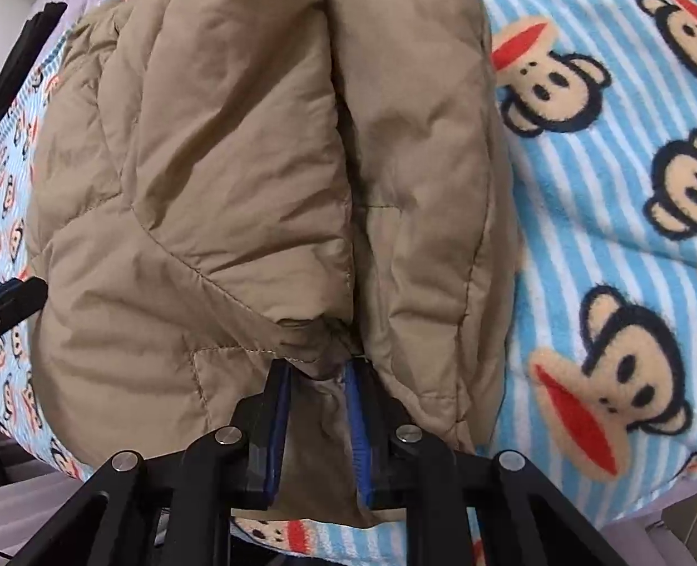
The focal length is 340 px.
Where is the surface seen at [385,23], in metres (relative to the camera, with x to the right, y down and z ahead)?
(0.014, -0.079, 0.082)

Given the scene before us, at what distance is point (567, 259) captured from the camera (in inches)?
4.77

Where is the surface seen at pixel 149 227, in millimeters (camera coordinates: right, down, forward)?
(-66, -19, 100)

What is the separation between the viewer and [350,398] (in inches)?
3.67

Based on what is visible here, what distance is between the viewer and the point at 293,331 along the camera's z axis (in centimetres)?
9.6

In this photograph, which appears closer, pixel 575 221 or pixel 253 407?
pixel 253 407

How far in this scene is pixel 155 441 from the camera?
100 millimetres

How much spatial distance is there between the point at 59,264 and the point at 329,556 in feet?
0.726

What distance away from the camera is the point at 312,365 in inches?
4.16

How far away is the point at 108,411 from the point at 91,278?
0.053 meters

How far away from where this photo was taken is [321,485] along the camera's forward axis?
101mm

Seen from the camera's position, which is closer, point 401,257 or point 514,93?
point 401,257

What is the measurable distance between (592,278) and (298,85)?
0.130m

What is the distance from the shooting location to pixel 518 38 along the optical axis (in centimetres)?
13.3

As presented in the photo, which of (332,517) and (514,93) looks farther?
(514,93)

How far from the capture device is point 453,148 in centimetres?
8.3

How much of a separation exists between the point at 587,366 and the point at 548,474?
49 mm

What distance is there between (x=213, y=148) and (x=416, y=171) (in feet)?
0.201

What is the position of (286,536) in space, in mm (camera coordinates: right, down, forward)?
(-35, 160, 170)

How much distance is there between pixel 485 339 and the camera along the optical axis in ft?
0.340
